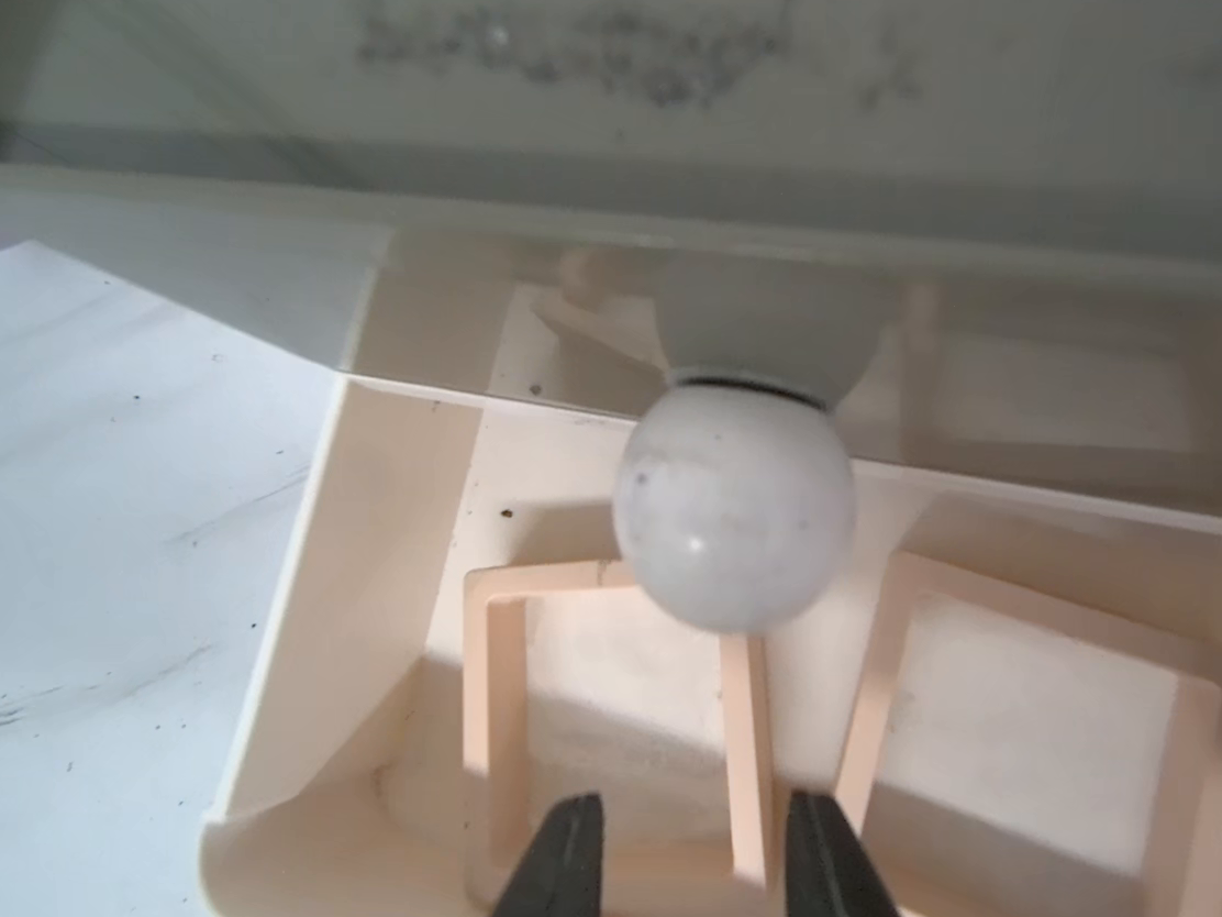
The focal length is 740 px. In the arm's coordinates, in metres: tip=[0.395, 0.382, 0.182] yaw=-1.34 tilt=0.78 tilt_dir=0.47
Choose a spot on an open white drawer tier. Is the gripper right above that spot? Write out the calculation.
Open white drawer tier: pixel (304, 672)
Spot straight below the gripper: (770, 765)
Offset right in the image ≈ -0.099 m
Offset up in the image ≈ 0.017 m
Image right, in the arm's axes = (cos(yaw), sin(yaw)) = (cos(-1.34), sin(-1.34)) = (0.229, -0.973)
Image up, in the arm's axes = (-sin(yaw), cos(yaw)) = (0.973, 0.229)
Move = offset right · image right + offset up · image up = -0.099 · (0.229, -0.973) + 0.017 · (0.973, 0.229) = (-0.006, 0.100) m
Target = tip + move = (0.395, 0.382) + (-0.006, 0.100) = (0.389, 0.482) m
Length of the move = √((-0.006)² + 0.100²) = 0.100 m
Lined up (within 0.02 m)? 0.100 ≥ 0.02, so no
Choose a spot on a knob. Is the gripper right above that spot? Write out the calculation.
Knob: pixel (735, 542)
Spot straight below the gripper: (770, 765)
Offset right in the image ≈ 0.010 m (measured parallel to the ground, though from here the point appears left of the landing spot)
Offset up in the image ≈ 0.031 m
Image right, in the arm's axes = (cos(yaw), sin(yaw)) = (cos(-1.34), sin(-1.34)) = (0.229, -0.973)
Image up, in the arm's axes = (-sin(yaw), cos(yaw)) = (0.973, 0.229)
Move = offset right · image right + offset up · image up = 0.010 · (0.229, -0.973) + 0.031 · (0.973, 0.229) = (0.032, -0.003) m
Target = tip + move = (0.395, 0.382) + (0.032, -0.003) = (0.427, 0.379) m
Length of the move = √(0.032² + (-0.003)²) = 0.032 m
Lined up (within 0.02 m)? 0.032 ≥ 0.02, so no
